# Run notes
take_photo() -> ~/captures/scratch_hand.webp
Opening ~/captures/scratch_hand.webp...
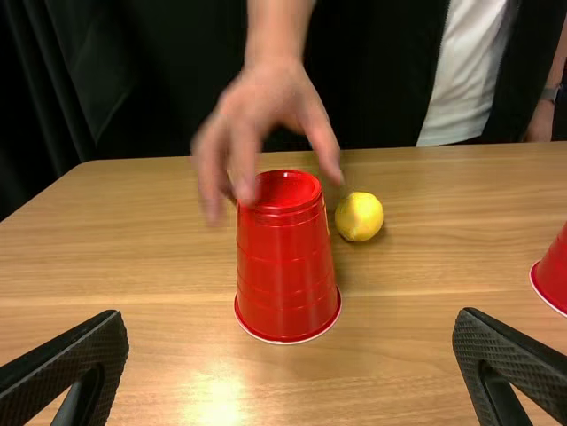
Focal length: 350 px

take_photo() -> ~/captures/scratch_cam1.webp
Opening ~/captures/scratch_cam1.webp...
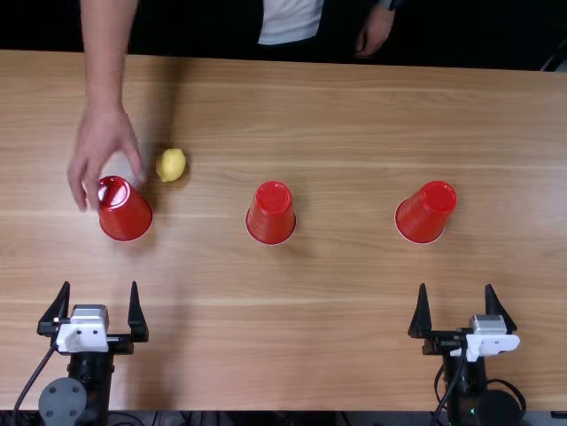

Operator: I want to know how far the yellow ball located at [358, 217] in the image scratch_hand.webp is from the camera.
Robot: 35.5 cm
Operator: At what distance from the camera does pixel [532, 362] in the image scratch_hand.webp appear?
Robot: 6.1 cm
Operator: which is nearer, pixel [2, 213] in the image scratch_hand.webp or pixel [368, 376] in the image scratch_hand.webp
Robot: pixel [368, 376] in the image scratch_hand.webp
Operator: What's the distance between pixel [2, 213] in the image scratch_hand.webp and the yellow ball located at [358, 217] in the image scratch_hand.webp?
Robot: 68.8 cm
